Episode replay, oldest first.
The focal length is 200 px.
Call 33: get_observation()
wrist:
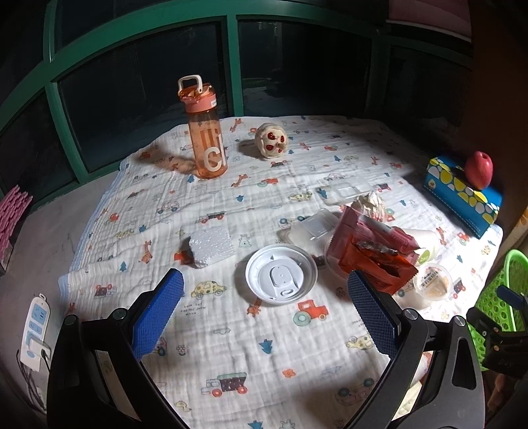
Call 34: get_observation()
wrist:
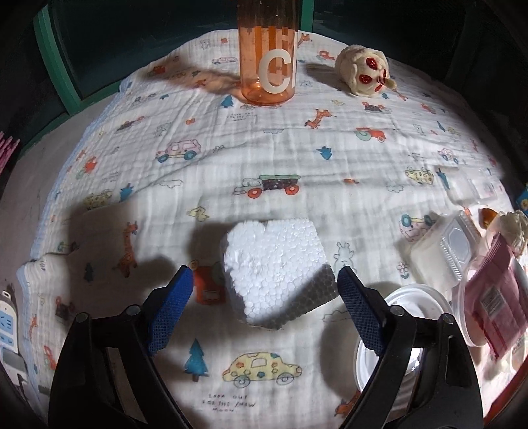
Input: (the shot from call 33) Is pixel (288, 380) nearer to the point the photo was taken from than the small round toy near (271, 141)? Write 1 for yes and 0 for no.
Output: 1
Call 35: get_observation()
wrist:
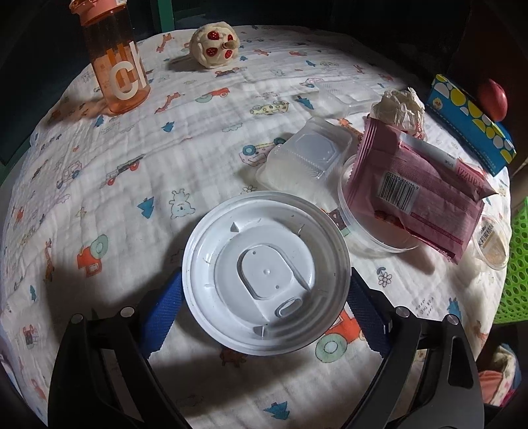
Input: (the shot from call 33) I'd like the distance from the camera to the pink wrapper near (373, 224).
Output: 0.247 metres.
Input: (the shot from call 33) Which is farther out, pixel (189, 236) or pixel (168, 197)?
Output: Pixel (168, 197).
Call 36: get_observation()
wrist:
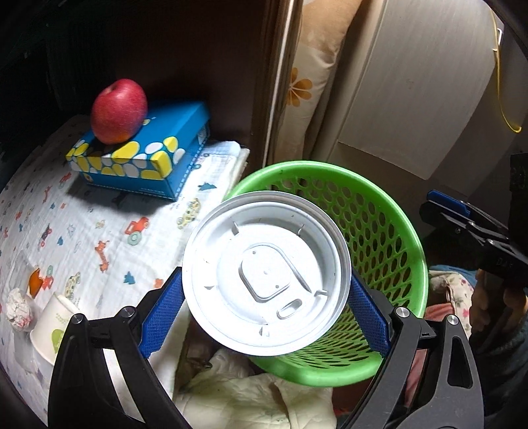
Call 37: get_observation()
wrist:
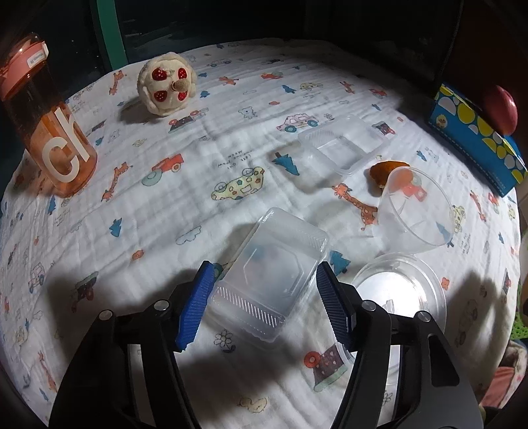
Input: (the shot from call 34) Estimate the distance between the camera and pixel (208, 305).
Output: 0.124 metres.
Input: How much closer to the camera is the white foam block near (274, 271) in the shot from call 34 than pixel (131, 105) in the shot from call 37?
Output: 0.145 metres.
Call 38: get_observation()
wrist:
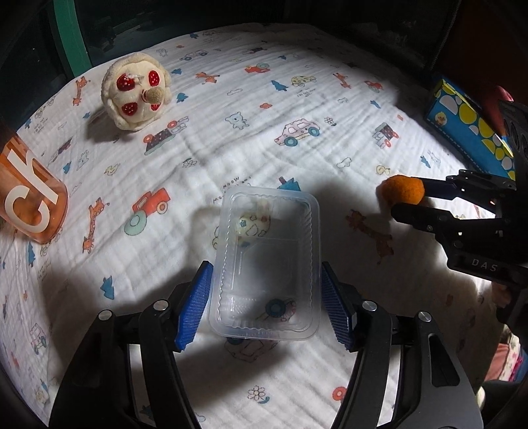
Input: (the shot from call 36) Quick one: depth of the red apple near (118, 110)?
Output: 0.174 metres.
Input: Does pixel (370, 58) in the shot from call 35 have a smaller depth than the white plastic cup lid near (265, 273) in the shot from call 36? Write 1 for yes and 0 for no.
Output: 0
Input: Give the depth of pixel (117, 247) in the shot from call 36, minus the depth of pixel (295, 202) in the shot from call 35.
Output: 0.094 metres.
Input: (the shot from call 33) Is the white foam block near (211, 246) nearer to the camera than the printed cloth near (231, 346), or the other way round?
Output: The printed cloth.
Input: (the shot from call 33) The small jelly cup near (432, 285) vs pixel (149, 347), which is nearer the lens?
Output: Pixel (149, 347).
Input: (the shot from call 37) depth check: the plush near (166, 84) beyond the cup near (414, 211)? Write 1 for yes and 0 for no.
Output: 1
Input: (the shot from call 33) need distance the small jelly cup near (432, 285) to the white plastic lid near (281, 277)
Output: 0.226 metres.
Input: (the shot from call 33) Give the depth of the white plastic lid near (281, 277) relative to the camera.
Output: 0.271 metres.
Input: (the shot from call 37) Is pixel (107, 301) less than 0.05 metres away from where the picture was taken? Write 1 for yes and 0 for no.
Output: 0
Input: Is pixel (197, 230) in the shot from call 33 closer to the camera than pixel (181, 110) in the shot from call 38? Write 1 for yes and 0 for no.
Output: 0
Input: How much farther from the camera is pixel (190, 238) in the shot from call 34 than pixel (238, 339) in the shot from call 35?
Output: 0.057 metres.
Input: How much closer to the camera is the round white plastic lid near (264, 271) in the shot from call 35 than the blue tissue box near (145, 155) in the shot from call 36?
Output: 0.084 metres.
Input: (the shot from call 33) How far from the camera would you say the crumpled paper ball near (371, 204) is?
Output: 0.264 metres.
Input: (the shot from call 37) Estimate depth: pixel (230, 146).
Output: 0.193 metres.
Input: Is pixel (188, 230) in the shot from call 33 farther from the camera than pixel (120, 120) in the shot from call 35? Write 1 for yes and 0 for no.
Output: 1
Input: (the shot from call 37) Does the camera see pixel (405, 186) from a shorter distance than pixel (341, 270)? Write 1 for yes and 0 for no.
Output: 0
